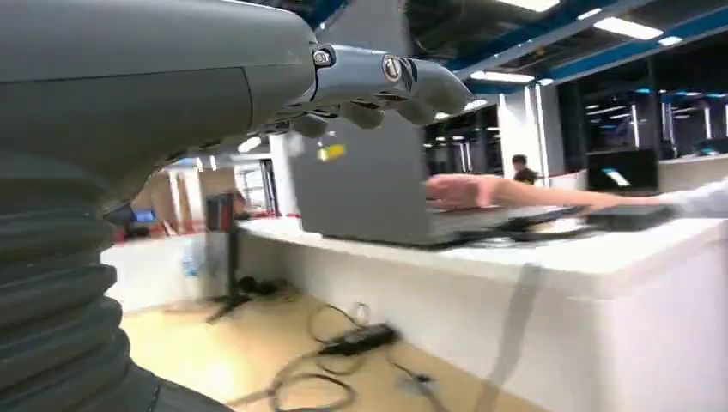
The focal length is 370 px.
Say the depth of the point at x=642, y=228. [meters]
0.354 m
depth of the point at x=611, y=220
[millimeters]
365 mm
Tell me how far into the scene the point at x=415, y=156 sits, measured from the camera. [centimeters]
38.3 cm
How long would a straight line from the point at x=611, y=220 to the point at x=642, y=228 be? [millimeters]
27 mm
